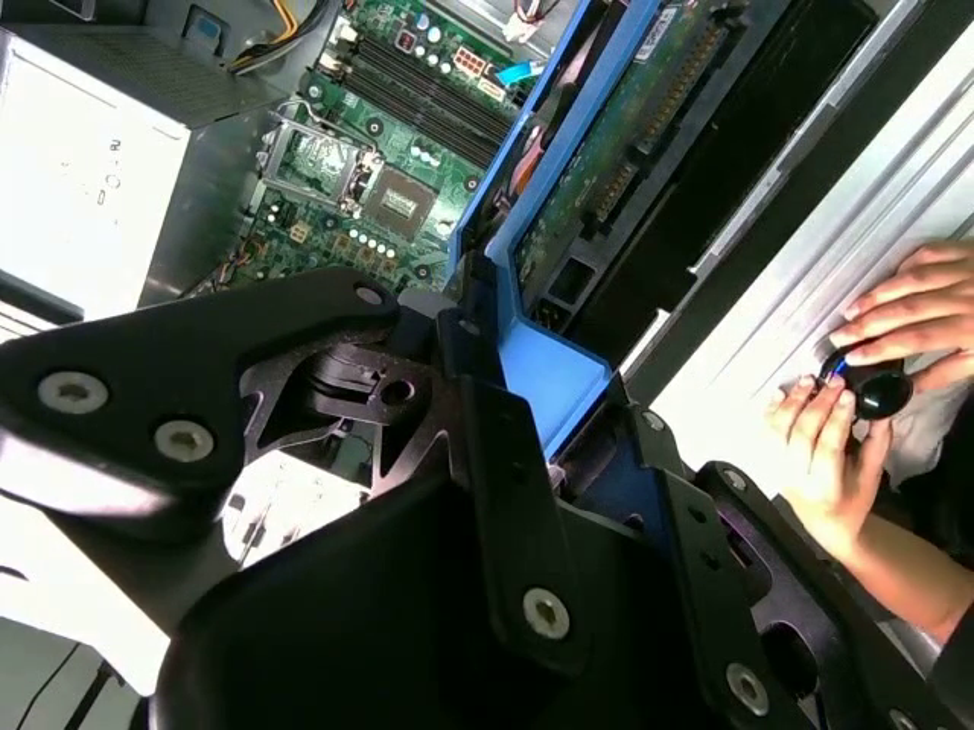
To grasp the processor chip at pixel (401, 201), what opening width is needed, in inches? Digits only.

1.6

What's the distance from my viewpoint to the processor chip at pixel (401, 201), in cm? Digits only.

42.0

